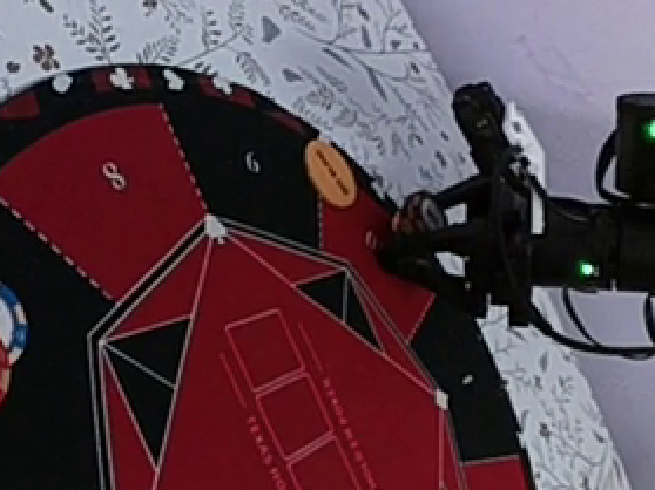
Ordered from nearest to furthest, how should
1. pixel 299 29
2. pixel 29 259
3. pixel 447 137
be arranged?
pixel 29 259
pixel 299 29
pixel 447 137

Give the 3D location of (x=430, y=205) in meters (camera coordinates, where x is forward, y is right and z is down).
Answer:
(0.526, 0.068, -0.026)

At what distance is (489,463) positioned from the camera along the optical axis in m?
0.536

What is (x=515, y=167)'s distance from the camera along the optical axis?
473 mm

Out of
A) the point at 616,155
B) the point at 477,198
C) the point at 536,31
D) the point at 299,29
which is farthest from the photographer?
the point at 536,31

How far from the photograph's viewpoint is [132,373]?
33.3 cm

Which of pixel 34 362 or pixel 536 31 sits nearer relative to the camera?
pixel 34 362

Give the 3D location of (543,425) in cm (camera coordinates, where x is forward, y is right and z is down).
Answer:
(63.5, 18.0, 14.8)

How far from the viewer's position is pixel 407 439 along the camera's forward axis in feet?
1.545

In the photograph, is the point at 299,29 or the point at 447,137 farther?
the point at 447,137

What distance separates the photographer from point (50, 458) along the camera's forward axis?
0.932ft

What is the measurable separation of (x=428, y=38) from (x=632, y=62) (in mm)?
226

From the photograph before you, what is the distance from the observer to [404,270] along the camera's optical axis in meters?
0.536

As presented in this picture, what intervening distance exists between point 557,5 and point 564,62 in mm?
59

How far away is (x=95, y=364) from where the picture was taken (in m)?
0.320

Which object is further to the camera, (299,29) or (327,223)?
(299,29)

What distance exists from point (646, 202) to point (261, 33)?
28.2cm

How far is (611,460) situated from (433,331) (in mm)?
310

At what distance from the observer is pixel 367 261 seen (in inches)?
20.56

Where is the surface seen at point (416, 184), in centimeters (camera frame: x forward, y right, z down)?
(63.2, 7.1, -4.8)

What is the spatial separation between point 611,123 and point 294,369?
494 millimetres

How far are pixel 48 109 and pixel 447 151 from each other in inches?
16.92

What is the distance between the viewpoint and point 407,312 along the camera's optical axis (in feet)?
1.744
